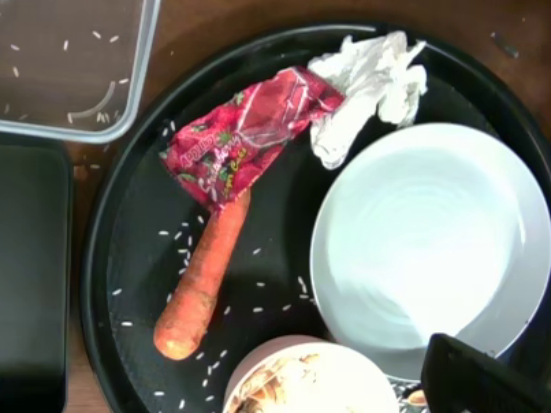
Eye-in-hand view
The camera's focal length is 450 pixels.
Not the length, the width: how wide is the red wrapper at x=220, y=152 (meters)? 0.049 meters
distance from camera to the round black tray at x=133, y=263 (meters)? 0.311 meters
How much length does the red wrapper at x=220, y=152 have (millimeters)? 118 millimeters
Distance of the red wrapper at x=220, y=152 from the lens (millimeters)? 301 millimeters
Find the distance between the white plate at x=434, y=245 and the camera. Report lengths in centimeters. 33.6 centimeters
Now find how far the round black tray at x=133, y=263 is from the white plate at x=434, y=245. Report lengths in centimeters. 22.6 centimeters
